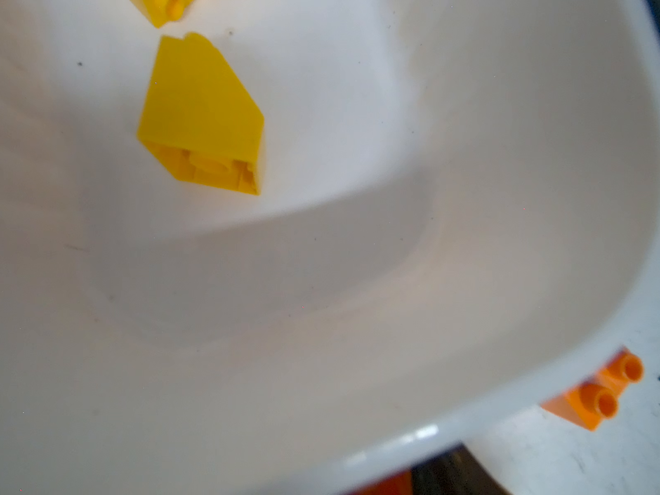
**Question:** Which is closer to where the photo was taken from, the sloped yellow brick or the white rounded-rectangle plastic tray? Answer in a sentence.
**Answer:** Of the white rounded-rectangle plastic tray and the sloped yellow brick, the one nearer the lens is the sloped yellow brick.

**Question:** Any idea how wide the sloped yellow brick is? (in inches) Answer in a sentence.
**Answer:** The width across the sloped yellow brick works out to 1.2 in.

